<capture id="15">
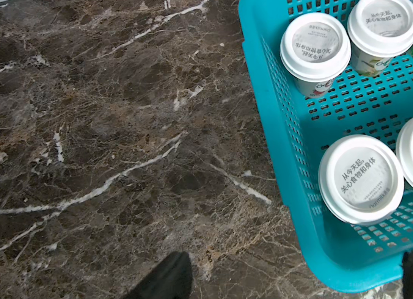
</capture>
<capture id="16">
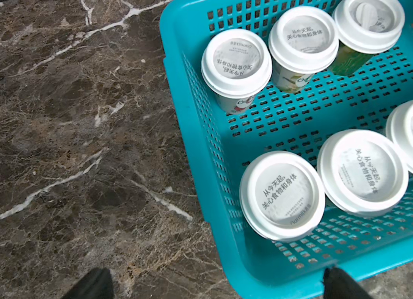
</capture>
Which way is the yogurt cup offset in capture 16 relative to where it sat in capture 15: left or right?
left
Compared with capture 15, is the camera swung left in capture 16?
no
